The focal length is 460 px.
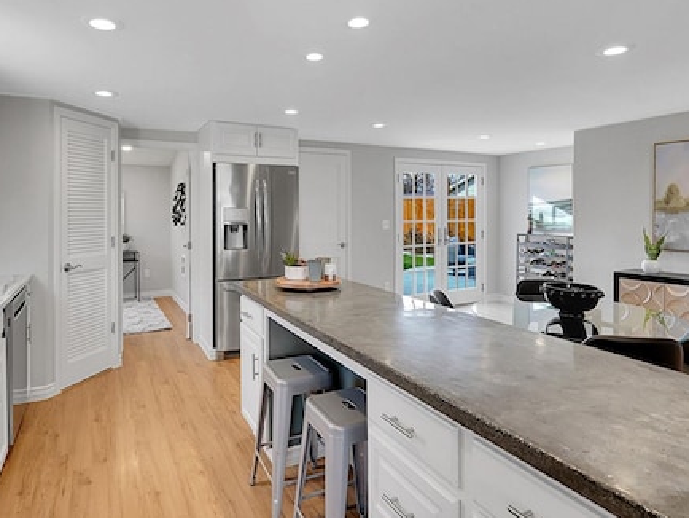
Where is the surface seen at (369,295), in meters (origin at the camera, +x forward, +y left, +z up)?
(2.41, -0.12, -0.18)

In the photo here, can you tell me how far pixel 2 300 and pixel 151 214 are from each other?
17.2 ft

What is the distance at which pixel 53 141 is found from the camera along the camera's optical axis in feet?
10.9

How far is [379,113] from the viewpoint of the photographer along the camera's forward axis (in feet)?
13.4

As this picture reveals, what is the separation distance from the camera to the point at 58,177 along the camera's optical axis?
3368 millimetres

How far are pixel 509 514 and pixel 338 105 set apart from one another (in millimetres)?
3295

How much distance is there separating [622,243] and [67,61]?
5.16 metres

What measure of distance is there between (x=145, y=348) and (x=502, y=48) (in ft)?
13.8

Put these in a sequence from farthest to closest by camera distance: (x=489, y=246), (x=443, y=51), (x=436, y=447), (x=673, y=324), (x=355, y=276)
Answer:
(x=489, y=246), (x=355, y=276), (x=673, y=324), (x=443, y=51), (x=436, y=447)

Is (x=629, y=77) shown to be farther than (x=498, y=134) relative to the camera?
No

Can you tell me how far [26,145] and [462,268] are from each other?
18.8 ft

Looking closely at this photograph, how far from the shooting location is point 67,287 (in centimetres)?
350

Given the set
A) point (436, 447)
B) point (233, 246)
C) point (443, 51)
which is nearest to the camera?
point (436, 447)

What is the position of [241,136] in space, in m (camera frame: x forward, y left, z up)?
(4.37, 1.01, 1.20)

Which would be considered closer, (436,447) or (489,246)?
(436,447)

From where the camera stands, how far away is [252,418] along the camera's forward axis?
2.89 m

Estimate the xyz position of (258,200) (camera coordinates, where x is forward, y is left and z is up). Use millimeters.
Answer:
(4497, 857, 595)

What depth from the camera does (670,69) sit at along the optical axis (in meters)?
2.90

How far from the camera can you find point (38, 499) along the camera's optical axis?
89.9 inches

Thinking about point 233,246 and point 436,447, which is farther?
point 233,246

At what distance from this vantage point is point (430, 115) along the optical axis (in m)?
4.17

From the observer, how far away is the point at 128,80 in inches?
112

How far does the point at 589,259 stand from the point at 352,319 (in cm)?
434
